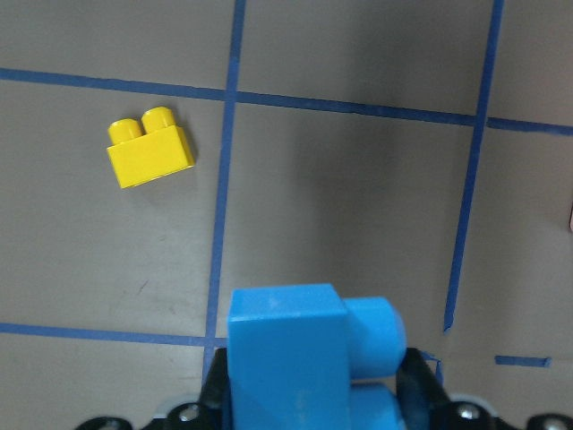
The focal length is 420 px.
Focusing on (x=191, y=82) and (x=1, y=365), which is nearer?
(x=191, y=82)

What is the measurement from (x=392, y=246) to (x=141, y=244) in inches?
9.71

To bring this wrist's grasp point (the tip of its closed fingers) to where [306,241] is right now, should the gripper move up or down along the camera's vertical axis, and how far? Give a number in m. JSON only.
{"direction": "up", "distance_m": 0.033}

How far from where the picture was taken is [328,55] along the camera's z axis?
15.26 inches

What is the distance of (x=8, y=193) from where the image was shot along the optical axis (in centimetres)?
39.2

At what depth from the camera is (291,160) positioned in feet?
1.309

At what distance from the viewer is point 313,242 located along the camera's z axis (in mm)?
411

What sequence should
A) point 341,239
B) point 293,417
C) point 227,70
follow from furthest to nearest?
point 341,239 → point 227,70 → point 293,417

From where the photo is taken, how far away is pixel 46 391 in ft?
1.367

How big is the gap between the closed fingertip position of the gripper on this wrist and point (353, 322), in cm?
2.5

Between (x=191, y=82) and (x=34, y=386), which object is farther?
(x=34, y=386)

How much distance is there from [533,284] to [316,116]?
0.920ft

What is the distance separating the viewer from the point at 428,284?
16.59 inches

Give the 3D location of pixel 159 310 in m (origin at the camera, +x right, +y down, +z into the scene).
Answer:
(-0.128, 0.093, 0.413)

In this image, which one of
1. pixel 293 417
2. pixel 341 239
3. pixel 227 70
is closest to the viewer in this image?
pixel 293 417

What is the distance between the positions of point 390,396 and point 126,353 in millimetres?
341

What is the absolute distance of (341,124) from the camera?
397 millimetres

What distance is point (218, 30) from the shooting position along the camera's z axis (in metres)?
0.380

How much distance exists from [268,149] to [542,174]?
27.2 centimetres

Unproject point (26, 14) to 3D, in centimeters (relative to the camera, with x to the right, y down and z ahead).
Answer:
(-23.6, -18.2, 37.1)

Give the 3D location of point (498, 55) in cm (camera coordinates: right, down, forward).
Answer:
(19.9, -15.3, 39.5)

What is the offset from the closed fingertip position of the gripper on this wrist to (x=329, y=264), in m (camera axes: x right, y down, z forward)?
(0.029, -0.010, 0.254)

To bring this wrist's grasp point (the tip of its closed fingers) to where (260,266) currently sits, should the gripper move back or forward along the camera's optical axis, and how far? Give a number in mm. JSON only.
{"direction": "forward", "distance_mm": 251}

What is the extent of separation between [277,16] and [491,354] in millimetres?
401

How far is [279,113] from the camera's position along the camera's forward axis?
39.3 cm
